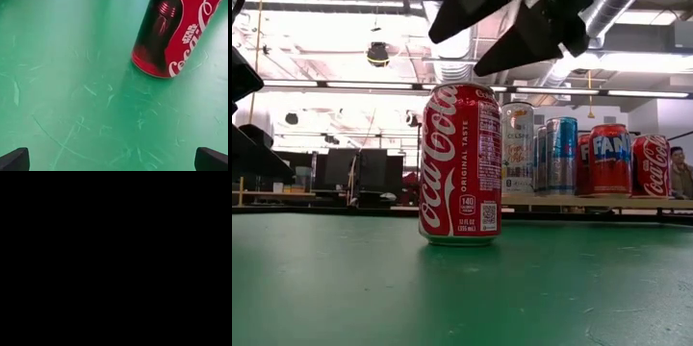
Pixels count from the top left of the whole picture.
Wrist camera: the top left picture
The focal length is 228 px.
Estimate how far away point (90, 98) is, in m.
0.241
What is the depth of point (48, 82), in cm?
24.6
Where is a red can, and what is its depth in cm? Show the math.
Position in the image: (174, 32)
Edge pixels: (146, 8), (198, 39)
Span in the image = √((198 - 146)² + (39 - 8)²) = 61 px
True span ≈ 6.5 cm
Depth = focal length · true span / span in the image = 228 · 6.5 / 61 = 24.3 cm
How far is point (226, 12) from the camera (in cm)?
49.6
